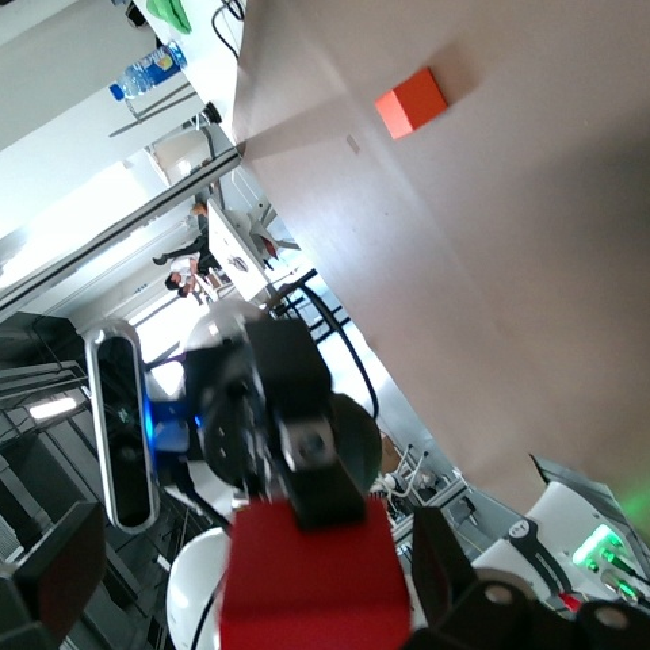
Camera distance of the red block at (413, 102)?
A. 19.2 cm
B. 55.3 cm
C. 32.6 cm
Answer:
B
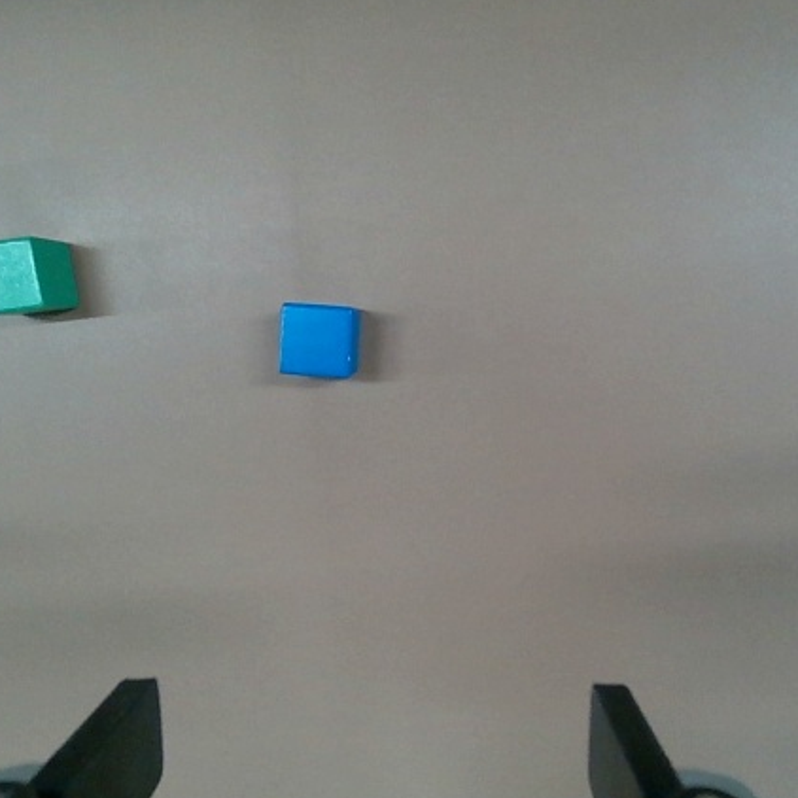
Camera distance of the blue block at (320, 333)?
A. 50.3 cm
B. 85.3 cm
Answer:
A
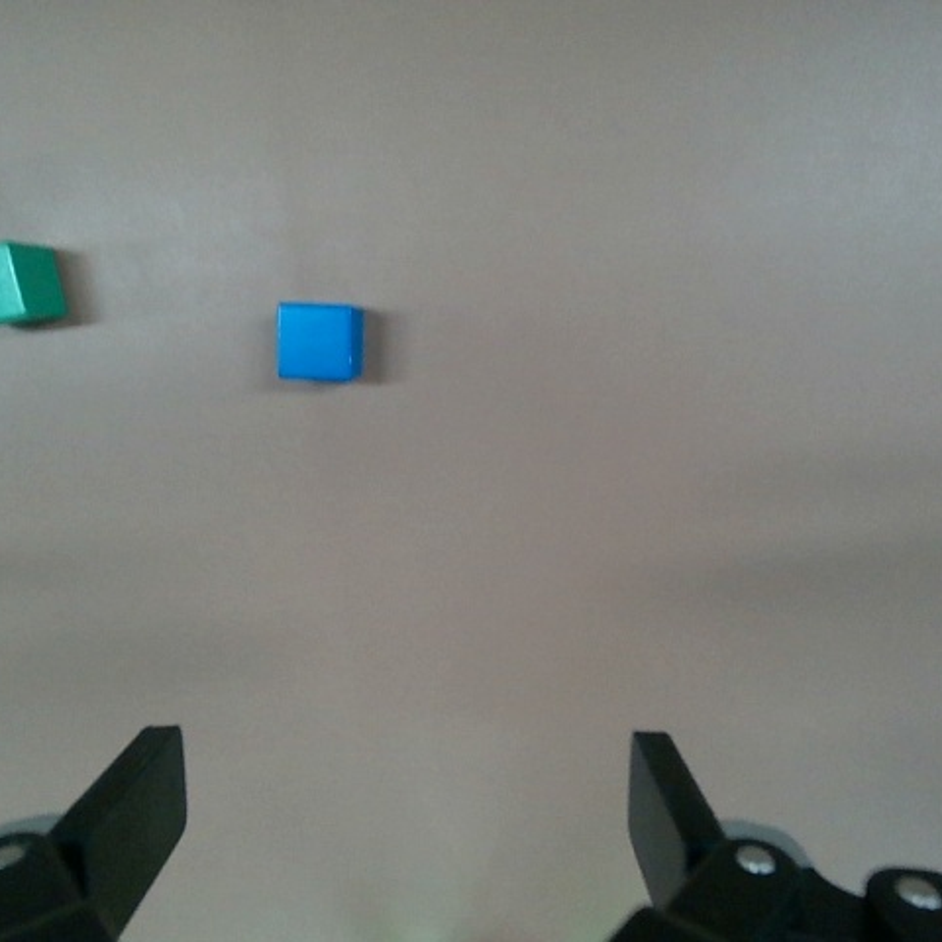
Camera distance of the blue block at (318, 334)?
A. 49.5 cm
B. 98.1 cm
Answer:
A
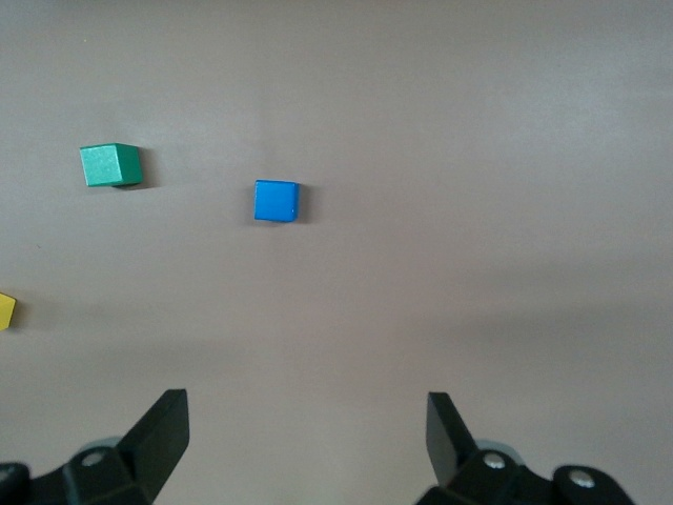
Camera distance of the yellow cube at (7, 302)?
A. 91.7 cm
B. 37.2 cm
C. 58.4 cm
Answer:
C
